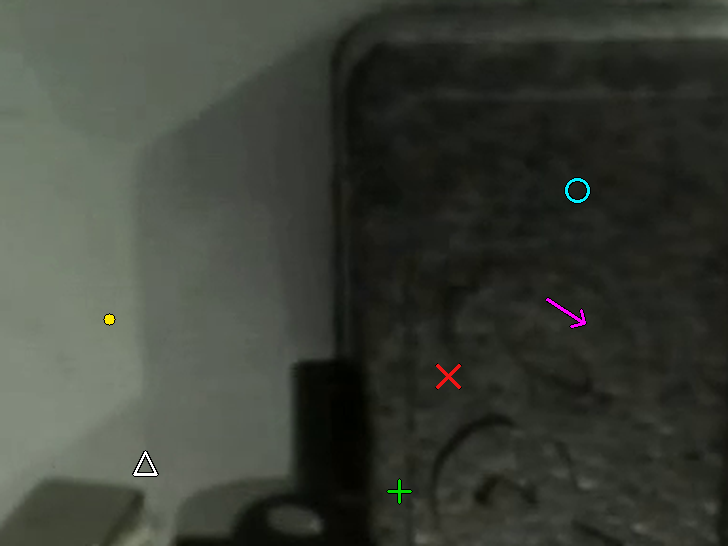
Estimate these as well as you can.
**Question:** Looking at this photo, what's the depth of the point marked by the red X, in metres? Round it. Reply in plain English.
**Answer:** The camera sees the point marked by the red X at a depth of 0.15 metres.

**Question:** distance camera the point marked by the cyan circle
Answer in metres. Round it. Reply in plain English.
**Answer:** Measured from the camera, the point marked by the cyan circle is 0.15 metres away.

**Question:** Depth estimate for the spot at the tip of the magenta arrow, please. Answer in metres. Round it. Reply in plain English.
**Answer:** The spot at the tip of the magenta arrow lies at roughly 0.15 metres from the camera.

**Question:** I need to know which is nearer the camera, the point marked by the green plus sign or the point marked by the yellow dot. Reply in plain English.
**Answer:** The point marked by the green plus sign and the point marked by the yellow dot differ in depth, and the closer of them is the point marked by the green plus sign.

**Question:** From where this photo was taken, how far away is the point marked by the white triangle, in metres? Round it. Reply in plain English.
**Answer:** The point marked by the white triangle lies at roughly 0.19 metres from the camera.

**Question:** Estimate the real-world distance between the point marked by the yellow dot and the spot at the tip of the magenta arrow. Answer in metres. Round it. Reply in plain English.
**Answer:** Taking depth into account, the point marked by the yellow dot and the spot at the tip of the magenta arrow are 0.07 metres apart.

